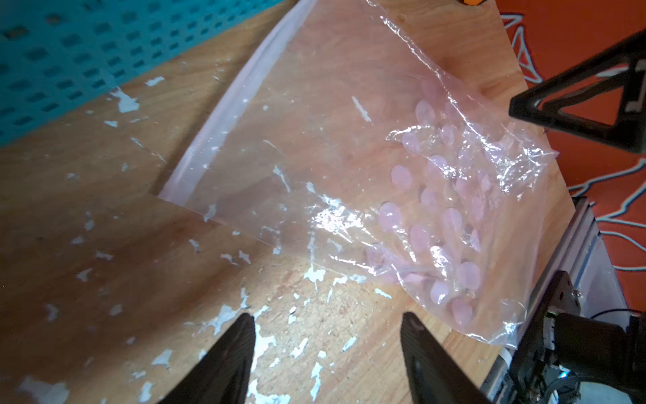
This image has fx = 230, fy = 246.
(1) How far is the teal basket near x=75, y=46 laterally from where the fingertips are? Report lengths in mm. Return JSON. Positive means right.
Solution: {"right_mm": -93}
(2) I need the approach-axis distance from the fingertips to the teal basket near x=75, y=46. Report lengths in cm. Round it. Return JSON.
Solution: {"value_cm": 4}
